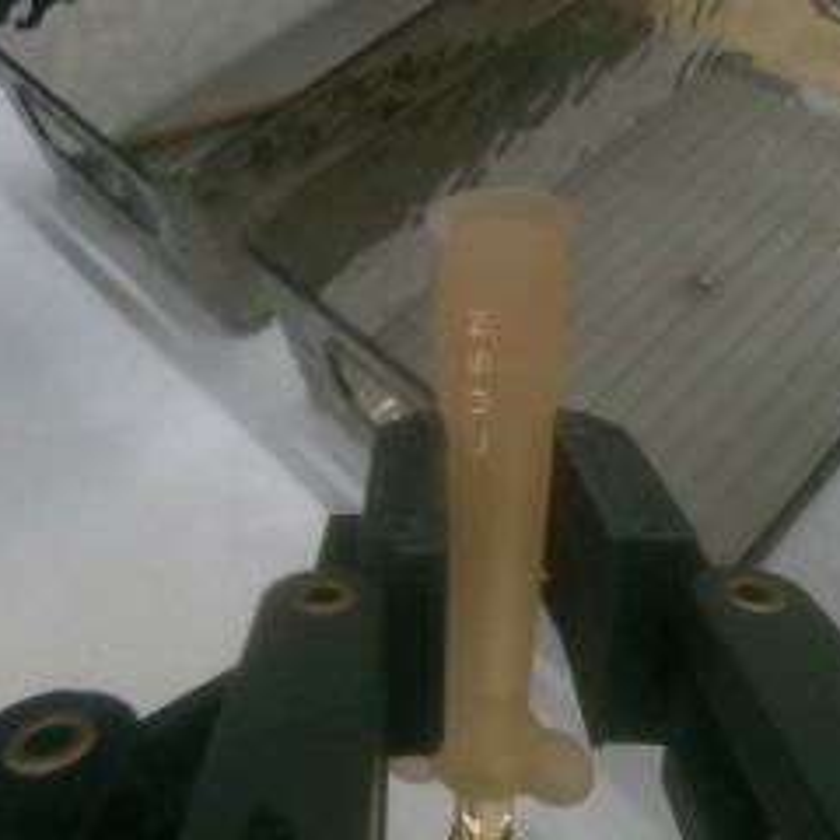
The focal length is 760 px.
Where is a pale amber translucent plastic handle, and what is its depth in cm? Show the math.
Pixel: (505, 229)
Edges: (507, 190), (514, 795)
Span in the image = √((514 − 507)² + (795 − 190)²) = 605 px
Actual span ≈ 7.0 cm
Distance from the camera = focal length × actual span / span in the image = 760 × 7.0 / 605 = 8.8 cm
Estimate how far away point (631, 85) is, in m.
0.312
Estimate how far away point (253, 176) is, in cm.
24.0
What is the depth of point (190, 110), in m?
0.362
